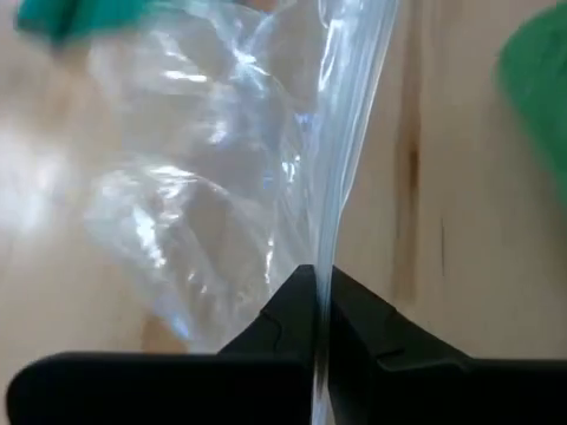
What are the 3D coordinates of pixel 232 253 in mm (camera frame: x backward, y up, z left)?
(-178, -19, 24)

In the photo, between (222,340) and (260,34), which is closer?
(222,340)

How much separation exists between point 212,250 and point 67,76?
18.3 centimetres

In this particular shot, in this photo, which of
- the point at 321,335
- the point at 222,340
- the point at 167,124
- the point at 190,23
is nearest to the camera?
the point at 321,335

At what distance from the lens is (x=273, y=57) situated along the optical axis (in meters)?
0.216

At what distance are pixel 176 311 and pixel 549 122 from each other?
0.164 metres

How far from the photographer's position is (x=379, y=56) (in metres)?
0.198

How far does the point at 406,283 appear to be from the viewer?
151 mm

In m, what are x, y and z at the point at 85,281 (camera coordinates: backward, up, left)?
(-0.191, -0.035, 0.101)

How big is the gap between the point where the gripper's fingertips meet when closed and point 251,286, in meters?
0.066

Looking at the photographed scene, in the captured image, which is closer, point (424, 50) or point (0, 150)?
point (424, 50)

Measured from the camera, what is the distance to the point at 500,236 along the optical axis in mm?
149

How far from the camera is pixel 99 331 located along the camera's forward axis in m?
0.178

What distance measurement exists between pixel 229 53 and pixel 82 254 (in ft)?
0.464

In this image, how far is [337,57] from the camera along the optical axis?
20.5 cm

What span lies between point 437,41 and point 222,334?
0.174 metres

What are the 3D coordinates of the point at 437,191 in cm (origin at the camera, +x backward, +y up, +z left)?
(-16.2, 0.9, -6.5)

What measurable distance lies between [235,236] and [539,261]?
0.406 ft

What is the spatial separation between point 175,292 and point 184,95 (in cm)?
11.7

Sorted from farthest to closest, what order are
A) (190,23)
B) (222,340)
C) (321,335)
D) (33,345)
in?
(190,23) → (33,345) → (222,340) → (321,335)

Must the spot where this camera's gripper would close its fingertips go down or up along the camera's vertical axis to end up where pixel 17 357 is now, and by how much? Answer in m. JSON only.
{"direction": "down", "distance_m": 0.052}

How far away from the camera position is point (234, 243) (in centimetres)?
18.0

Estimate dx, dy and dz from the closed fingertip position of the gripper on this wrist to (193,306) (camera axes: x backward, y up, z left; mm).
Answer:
(-62, -23, 49)

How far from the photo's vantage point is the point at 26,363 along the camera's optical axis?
0.597 feet

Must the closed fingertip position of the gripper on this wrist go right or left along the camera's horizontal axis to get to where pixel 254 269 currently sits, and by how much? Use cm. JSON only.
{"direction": "left", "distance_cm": 2.1}

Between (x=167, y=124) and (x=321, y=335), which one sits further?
(x=167, y=124)

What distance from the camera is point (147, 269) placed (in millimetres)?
185
